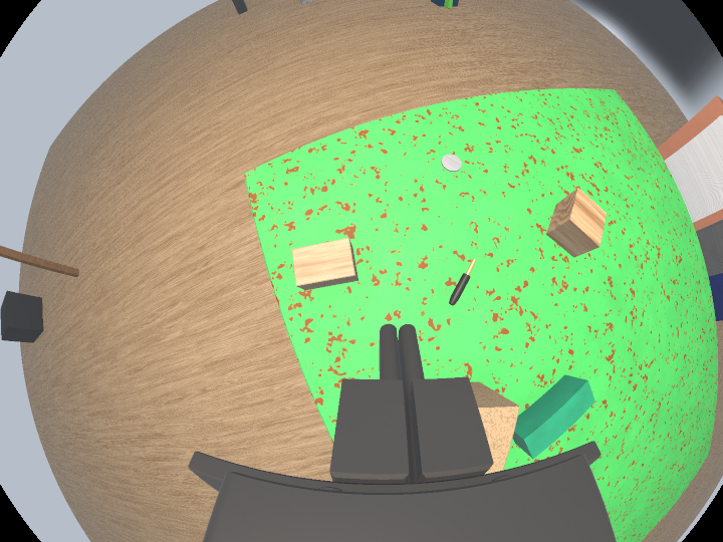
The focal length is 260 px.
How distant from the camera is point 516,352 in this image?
212mm

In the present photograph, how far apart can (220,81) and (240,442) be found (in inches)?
78.00

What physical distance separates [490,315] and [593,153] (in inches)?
12.07

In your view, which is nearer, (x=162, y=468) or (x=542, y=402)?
(x=542, y=402)

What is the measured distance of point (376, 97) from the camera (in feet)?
3.397

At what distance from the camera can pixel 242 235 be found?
0.950 m

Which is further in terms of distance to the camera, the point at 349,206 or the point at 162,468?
the point at 162,468

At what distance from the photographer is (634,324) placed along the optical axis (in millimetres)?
197

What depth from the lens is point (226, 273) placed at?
925 mm

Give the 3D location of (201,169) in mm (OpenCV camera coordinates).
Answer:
(-785, -500, 1047)

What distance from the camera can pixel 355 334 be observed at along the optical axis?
22.9cm

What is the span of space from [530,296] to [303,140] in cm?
107.5

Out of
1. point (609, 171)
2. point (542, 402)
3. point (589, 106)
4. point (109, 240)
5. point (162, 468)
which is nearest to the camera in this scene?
point (542, 402)

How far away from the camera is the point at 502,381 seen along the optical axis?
0.683 feet

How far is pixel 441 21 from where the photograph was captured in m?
1.180

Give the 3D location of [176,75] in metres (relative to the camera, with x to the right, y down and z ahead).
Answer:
(-1.520, -1.603, 1.325)

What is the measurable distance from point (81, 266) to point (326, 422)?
2.075m
